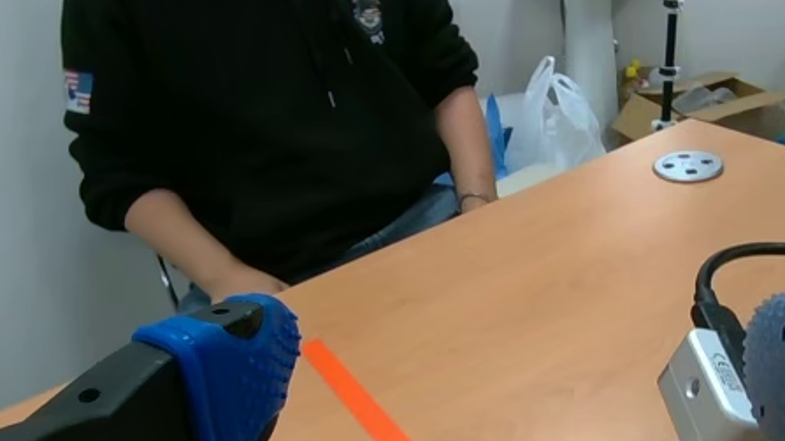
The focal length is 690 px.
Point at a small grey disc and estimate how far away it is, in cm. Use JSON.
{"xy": [685, 167], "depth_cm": 79.0}
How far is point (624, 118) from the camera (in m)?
2.353
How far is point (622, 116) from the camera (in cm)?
237.4
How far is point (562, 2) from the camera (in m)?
2.361
